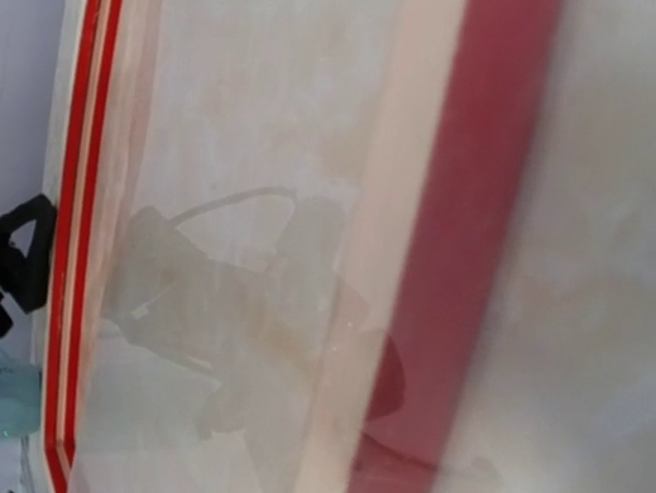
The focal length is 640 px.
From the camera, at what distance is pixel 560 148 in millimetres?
97

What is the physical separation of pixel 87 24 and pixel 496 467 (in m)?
0.335

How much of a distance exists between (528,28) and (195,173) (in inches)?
5.96

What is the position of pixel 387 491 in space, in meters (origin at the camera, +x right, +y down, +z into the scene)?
(0.011, 0.045, 0.113)

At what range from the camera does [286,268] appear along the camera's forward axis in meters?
0.168

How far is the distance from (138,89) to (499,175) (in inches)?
9.55

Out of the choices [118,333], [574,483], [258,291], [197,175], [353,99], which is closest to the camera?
[574,483]

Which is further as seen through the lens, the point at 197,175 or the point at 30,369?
the point at 30,369

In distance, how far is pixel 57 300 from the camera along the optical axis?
1.266 ft

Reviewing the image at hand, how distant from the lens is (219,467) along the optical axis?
20.0cm

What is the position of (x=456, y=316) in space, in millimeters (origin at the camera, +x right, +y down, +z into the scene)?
(22, 12, 109)

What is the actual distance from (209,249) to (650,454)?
0.524 feet

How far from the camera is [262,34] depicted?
0.612 feet

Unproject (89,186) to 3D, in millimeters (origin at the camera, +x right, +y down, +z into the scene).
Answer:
(-142, -36, 369)

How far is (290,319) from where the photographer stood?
0.541 feet

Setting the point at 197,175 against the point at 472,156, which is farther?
the point at 197,175

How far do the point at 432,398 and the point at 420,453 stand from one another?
0.011 meters

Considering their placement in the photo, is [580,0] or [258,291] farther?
[258,291]

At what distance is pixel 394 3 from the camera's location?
0.132 meters

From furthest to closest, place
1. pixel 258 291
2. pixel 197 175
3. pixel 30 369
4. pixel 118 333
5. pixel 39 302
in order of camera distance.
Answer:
pixel 30 369 → pixel 39 302 → pixel 118 333 → pixel 197 175 → pixel 258 291

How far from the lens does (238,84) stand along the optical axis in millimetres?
200

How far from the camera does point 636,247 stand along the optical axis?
0.085m

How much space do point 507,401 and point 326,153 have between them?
0.075 metres
